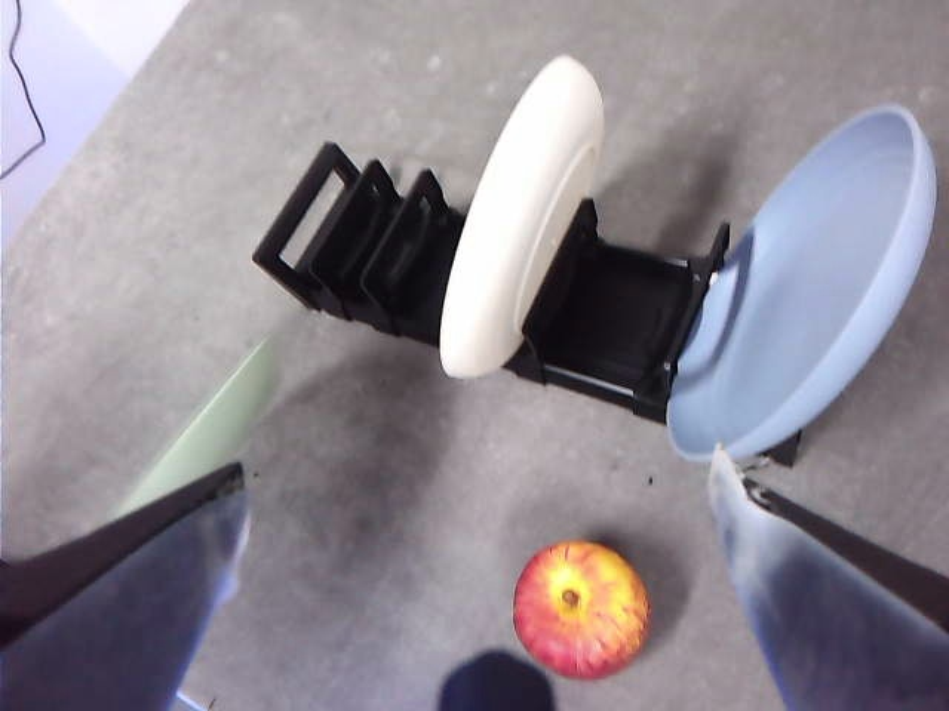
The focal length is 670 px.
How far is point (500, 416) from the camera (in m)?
0.48
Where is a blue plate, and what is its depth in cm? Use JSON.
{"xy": [808, 292], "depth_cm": 35.9}
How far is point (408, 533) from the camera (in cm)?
46.0
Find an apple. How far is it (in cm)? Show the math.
Pixel: (582, 603)
Edge pixels: (515, 602), (648, 617)
Apparent span = √((648 − 515)² + (617 − 602)²) = 134 px
True span ≈ 6.9 cm
Depth = focal length × true span / apparent span = 670 × 6.9 / 134 = 34.5 cm
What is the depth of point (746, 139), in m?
0.51
